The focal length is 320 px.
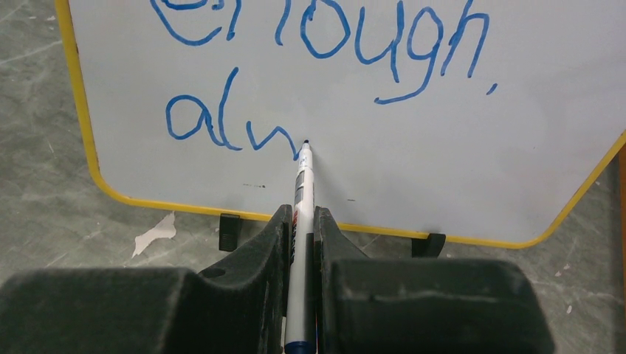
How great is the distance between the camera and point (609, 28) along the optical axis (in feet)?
0.579

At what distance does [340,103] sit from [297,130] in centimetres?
3.1

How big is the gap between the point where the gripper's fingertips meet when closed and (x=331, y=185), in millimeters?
77

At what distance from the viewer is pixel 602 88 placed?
196mm

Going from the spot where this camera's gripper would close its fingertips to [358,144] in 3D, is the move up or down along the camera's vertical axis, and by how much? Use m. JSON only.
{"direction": "up", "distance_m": 0.039}

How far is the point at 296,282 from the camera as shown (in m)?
0.106

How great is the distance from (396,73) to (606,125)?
15.0cm

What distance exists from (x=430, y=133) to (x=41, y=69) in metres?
0.307

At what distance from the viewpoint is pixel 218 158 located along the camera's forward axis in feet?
0.681

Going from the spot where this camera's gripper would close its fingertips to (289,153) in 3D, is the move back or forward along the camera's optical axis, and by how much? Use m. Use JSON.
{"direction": "forward", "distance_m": 0.060}

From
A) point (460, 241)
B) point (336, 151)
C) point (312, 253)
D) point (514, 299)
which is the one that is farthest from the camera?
point (460, 241)

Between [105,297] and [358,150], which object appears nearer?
[105,297]

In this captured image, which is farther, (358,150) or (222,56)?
(358,150)

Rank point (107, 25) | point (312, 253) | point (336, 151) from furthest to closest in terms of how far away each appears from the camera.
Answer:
point (336, 151) → point (107, 25) → point (312, 253)

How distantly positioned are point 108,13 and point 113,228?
14.7 cm

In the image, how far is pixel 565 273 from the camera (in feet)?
1.005

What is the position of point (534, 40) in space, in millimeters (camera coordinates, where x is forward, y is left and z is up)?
(178, -122, 76)

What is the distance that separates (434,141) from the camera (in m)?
0.210

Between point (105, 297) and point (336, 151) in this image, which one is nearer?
point (105, 297)

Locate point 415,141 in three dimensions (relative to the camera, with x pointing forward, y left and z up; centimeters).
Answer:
(20.9, -6.3, 2.3)

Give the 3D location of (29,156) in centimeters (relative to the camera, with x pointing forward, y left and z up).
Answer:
(23.5, 21.5, 1.4)

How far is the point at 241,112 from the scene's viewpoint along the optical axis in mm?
192

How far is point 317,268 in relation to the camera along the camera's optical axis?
0.356 feet

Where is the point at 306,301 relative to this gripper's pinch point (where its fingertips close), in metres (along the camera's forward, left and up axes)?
(-0.051, -0.002, -0.020)

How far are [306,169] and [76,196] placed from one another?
183 millimetres

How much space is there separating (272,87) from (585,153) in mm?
218

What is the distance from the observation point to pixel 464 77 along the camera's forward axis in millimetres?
188
